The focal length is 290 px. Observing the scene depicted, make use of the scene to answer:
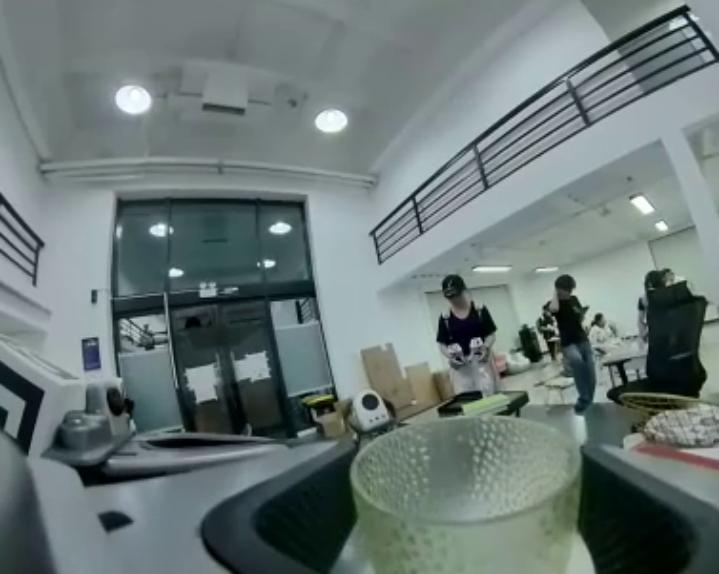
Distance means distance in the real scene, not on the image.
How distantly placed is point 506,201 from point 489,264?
7.912 ft

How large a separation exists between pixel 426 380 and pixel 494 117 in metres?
5.06

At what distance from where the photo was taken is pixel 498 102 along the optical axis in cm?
333.9

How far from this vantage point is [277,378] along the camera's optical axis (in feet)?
16.50

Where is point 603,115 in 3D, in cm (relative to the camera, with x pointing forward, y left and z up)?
(198.4, -226.1, 184.4)

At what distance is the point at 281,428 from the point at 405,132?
5.72m

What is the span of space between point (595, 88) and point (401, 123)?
376.3cm

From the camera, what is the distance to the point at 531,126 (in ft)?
9.37

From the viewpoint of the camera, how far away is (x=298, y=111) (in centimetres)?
495.8

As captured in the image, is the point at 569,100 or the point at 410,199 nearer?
the point at 569,100

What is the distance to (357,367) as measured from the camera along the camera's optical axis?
540.9cm

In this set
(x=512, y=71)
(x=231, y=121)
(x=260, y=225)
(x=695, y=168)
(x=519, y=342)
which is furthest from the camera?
(x=519, y=342)

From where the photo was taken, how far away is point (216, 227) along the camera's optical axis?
211.33 inches

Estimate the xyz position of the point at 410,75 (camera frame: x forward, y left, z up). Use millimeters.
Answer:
(4299, -621, 3549)

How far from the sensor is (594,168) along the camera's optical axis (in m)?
2.09

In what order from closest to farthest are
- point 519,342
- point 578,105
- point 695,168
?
1. point 695,168
2. point 578,105
3. point 519,342

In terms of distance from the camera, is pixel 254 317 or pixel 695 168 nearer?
pixel 695 168

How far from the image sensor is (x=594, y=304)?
5109 millimetres

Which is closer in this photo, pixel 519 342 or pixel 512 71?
pixel 512 71

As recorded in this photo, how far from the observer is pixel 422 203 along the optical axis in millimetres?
4879

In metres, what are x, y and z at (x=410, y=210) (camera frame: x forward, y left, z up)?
(5.127, -0.876, 1.384)

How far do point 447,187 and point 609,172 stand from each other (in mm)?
2488

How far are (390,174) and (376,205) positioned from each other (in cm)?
74.8
